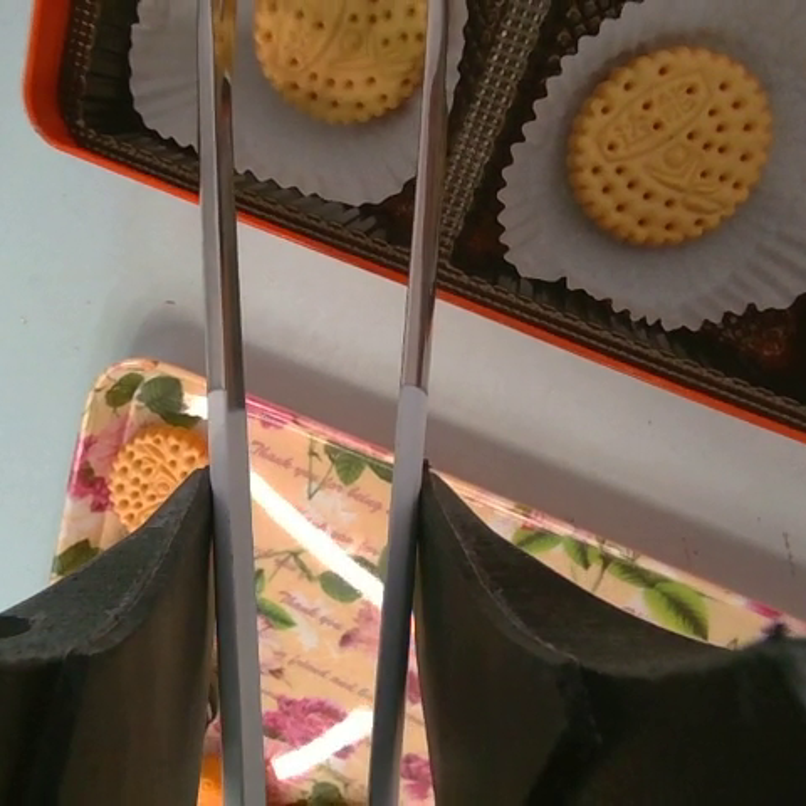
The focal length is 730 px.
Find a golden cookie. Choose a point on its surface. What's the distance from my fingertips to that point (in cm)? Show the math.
Where the fingertips would meet: pixel (317, 485), depth ~ 14.9 cm
Golden cookie: pixel (672, 133), depth ~ 18.1 cm
Forward = object depth - fingertip depth = 18.1 - 14.9 = 3.2 cm
Right of the fingertips ~ 8.9 cm
Down from the fingertips ~ -8.5 cm
Straight-line distance = sqrt(forward**2 + right**2 + down**2) = sqrt(3.2**2 + 8.9**2 + (-8.5)**2) = 12.7 cm
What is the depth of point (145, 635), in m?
0.07
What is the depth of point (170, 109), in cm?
20.6
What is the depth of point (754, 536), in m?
0.22
